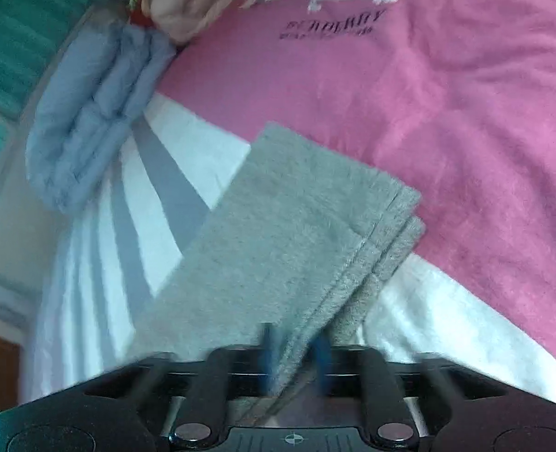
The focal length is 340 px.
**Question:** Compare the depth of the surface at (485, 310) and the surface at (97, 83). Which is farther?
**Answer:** surface at (97, 83)

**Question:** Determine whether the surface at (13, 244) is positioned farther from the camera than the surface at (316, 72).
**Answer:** yes

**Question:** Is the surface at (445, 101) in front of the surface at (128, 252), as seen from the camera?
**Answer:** yes

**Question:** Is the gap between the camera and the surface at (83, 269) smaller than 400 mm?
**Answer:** no

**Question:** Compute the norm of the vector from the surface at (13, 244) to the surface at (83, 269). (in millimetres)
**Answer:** 1306

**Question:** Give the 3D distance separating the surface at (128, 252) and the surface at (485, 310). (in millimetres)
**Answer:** 426

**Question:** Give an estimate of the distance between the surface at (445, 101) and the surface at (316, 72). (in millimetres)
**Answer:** 142

